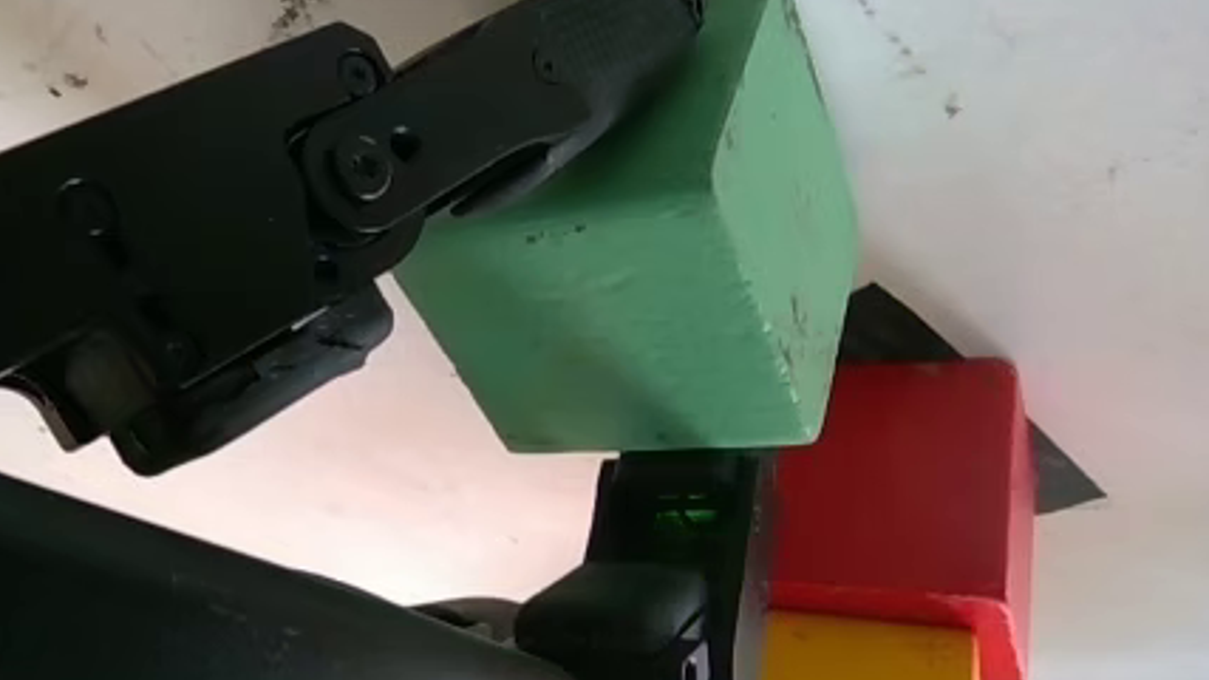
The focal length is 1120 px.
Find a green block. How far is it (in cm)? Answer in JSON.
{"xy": [652, 301], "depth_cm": 12.7}
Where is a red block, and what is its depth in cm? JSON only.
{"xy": [904, 511], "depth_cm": 19.6}
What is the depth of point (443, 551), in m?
0.361
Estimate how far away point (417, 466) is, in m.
0.311
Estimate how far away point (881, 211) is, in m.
0.182
